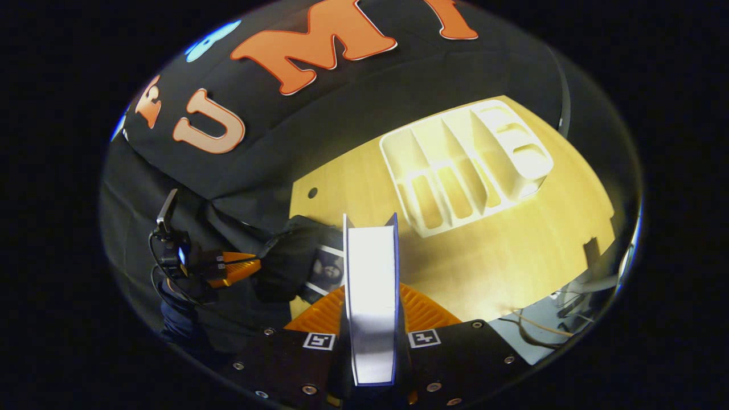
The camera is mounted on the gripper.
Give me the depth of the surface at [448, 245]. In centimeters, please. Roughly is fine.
It's about 40 cm away.

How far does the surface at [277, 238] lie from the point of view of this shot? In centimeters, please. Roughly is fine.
Its depth is about 34 cm.

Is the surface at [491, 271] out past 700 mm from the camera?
Nope.

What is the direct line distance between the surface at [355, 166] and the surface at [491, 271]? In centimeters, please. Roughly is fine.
About 60 cm, straight-line.

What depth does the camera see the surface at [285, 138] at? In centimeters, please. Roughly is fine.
56 cm or so.

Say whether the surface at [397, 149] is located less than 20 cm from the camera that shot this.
Nope.

